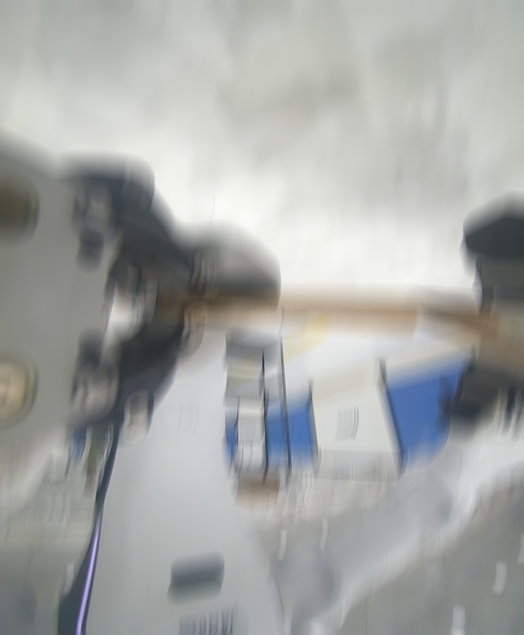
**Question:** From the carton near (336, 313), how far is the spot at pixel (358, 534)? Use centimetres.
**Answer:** ~48.8 cm

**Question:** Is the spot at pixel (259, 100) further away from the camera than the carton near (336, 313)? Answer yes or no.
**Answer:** Yes

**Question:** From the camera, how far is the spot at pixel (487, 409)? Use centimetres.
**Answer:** ~14.1 cm

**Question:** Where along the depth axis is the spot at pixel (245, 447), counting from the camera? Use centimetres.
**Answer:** ~442.1 cm

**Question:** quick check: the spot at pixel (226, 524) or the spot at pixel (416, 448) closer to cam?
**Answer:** The spot at pixel (226, 524)

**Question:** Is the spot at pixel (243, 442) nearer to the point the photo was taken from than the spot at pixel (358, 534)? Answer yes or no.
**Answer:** No

